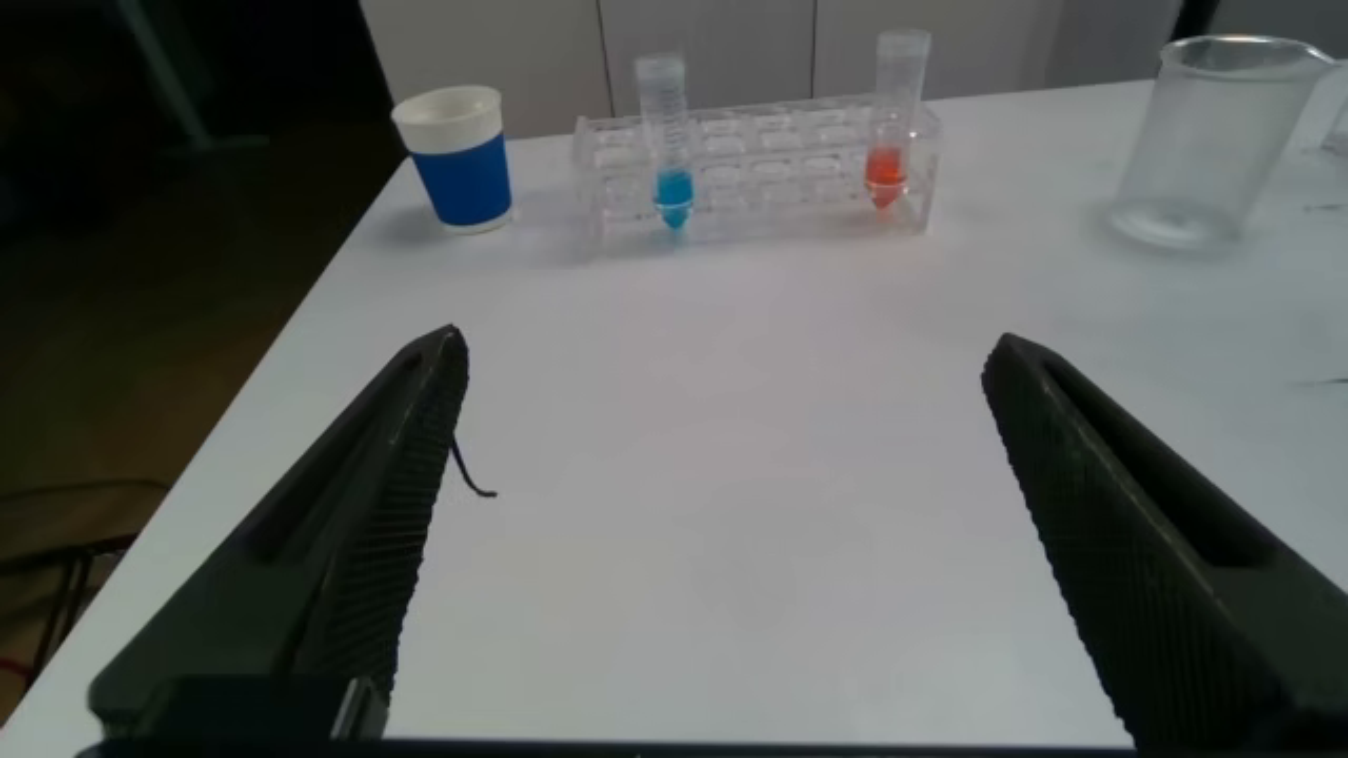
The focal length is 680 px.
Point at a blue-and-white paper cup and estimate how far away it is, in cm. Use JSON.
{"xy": [447, 118], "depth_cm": 50.8}
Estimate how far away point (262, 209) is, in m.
2.40
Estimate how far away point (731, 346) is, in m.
0.39
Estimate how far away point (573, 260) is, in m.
0.48
